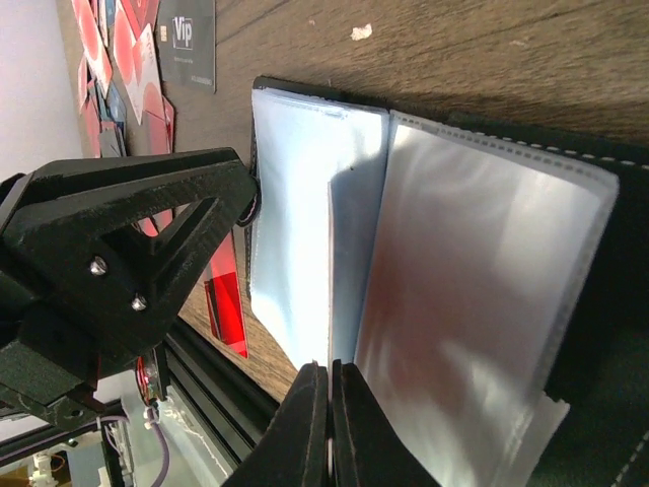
point (477, 433) further than 40 mm from cam
Write 1 for yes and 0 for no.
Answer:
1
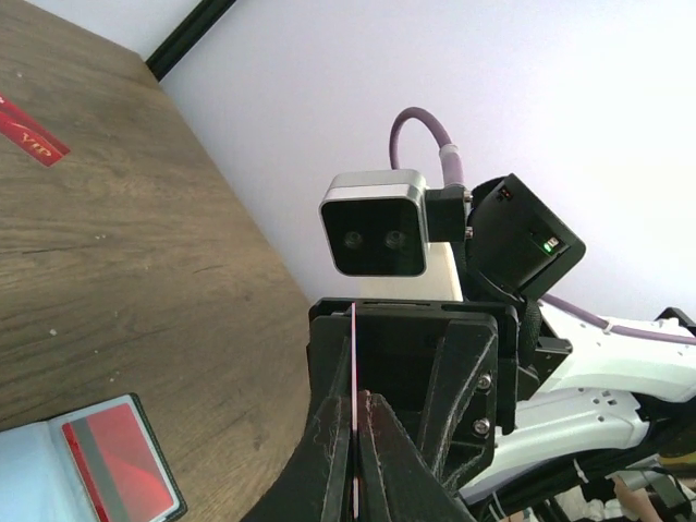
point (477, 422) further than 330 mm from cam
Write 1 for yes and 0 for no.
Answer:
0
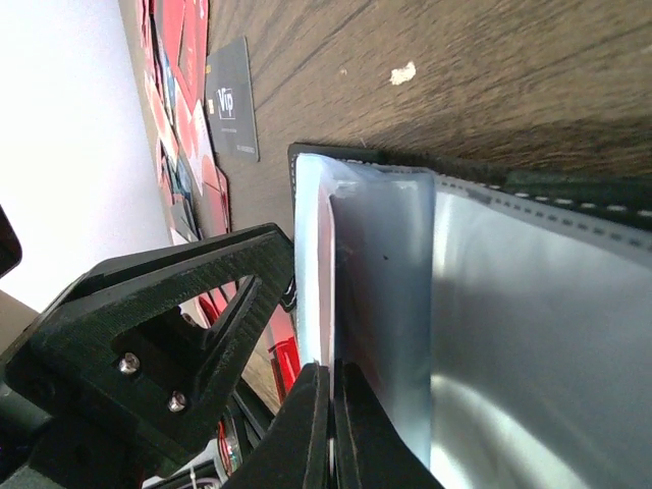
point (285, 341) further than 300 mm from cam
Write 1 for yes and 0 for no.
Answer:
0
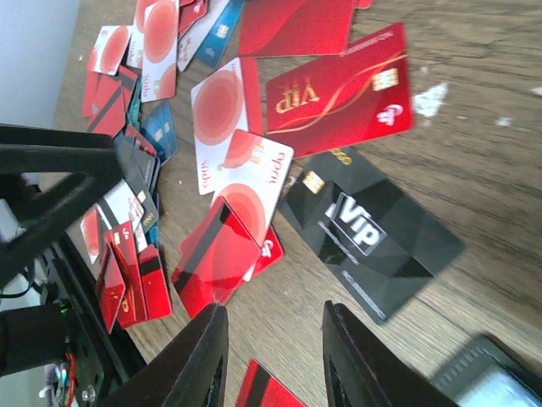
point (273, 230) further than 500 mm from cam
Write 1 for yes and 0 for no.
Answer:
0
